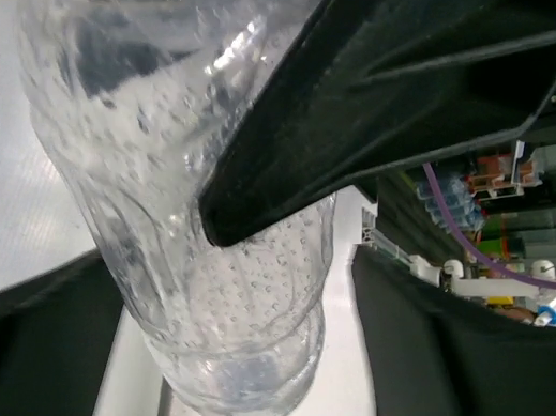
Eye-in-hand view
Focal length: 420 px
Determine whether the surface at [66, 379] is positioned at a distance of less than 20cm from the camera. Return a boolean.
True

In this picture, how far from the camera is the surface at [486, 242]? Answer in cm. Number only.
473.3

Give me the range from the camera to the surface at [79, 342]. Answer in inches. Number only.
4.2

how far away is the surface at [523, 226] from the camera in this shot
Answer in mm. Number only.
4535

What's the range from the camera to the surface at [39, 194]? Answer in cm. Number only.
35.5

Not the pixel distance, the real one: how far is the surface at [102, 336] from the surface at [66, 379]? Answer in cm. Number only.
2.2

